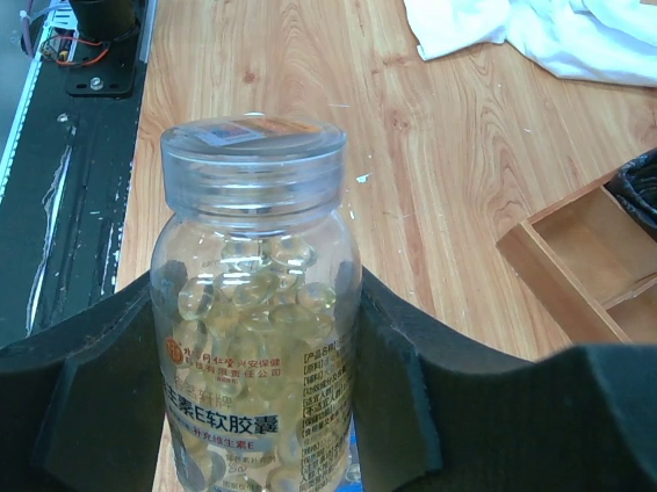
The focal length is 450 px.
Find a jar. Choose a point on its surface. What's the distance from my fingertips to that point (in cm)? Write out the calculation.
Where the fingertips would meet: at (262, 270), depth ≈ 14.9 cm
Jar: at (255, 265), depth ≈ 8.4 cm
Forward = object depth - fingertip depth = 8.4 - 14.9 = -6.5 cm
Right of the fingertips ≈ 0.2 cm
Down from the fingertips ≈ -0.9 cm
Distance = √(forward² + right² + down²) = √((-6.5)² + 0.2² + (-0.9)²) = 6.6 cm
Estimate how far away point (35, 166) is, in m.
0.44
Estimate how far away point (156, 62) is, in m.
0.51
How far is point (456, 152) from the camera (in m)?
0.46
